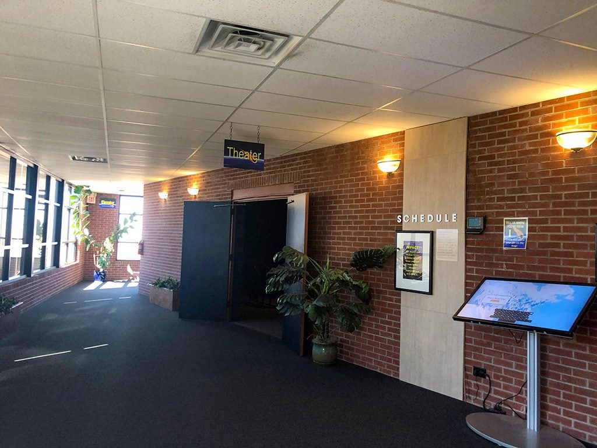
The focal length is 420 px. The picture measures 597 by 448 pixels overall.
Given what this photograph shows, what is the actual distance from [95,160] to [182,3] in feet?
20.7

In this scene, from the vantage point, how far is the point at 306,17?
2.50 metres

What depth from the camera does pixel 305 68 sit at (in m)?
3.27

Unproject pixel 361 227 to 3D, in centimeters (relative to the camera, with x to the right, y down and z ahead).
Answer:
(82, 4, 548)

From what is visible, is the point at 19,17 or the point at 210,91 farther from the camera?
the point at 210,91

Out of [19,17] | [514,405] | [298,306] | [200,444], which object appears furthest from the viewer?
[298,306]

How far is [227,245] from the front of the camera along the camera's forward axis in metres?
8.17

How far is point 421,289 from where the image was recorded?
4.64 meters

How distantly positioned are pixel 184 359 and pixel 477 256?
3.72 metres

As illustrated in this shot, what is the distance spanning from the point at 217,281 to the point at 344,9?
6.51 meters

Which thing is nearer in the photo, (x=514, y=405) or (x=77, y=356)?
(x=514, y=405)

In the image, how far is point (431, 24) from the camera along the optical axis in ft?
8.34

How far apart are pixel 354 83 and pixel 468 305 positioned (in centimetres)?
219

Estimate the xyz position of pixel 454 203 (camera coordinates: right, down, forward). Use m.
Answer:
(1.63, -0.22, 4.39)

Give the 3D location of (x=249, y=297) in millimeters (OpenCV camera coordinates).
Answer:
(-1175, 1758, 10023)

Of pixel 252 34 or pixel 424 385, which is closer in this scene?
pixel 252 34

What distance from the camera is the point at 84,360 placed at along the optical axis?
520 cm

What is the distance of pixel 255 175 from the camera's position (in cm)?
750

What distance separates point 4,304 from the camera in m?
6.36

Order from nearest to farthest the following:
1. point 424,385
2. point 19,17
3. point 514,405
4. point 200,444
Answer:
1. point 19,17
2. point 200,444
3. point 514,405
4. point 424,385

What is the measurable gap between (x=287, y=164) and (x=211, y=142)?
4.27 feet

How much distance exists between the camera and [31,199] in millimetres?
8477

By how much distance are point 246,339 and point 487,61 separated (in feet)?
16.7
